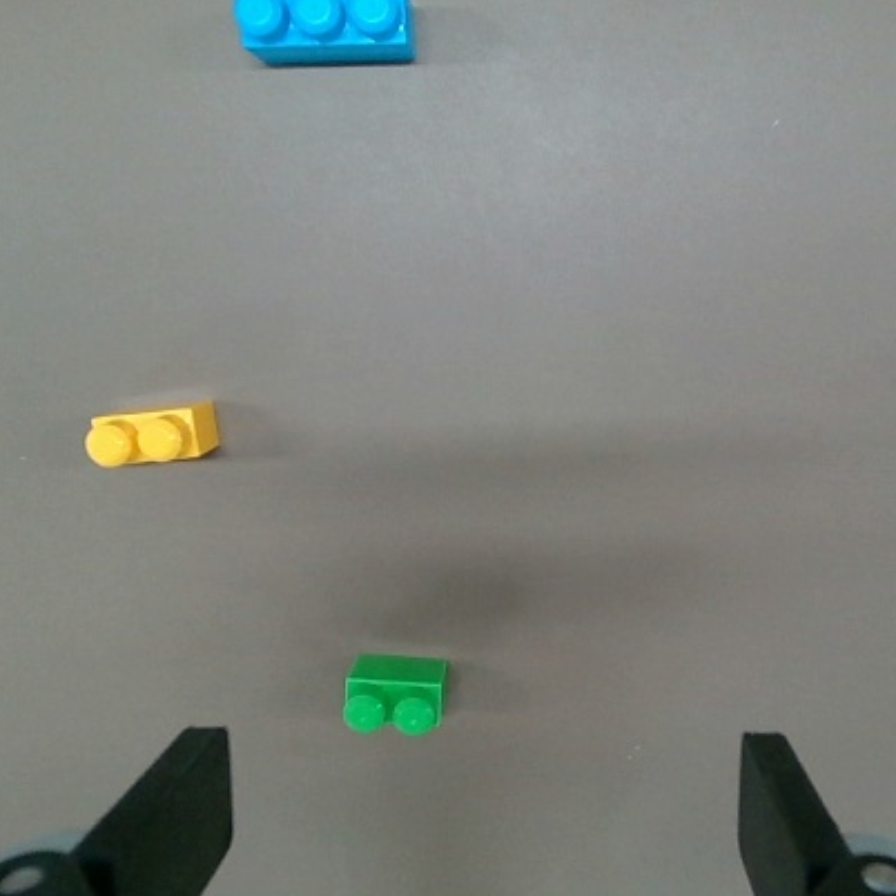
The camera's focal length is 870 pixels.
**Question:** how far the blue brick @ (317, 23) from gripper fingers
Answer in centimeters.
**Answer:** approx. 44.2 centimeters

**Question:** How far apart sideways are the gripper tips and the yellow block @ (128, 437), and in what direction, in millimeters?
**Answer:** 240 millimeters to the left

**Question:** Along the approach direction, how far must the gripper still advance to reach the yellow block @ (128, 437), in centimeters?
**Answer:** approx. 35.5 centimeters

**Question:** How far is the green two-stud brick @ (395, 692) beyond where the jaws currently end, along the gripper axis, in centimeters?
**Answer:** approx. 38.6 centimeters

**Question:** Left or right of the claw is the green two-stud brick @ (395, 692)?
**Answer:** left

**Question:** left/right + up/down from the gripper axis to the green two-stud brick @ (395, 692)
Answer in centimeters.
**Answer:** 8.7 centimeters to the left; 14.7 centimeters down

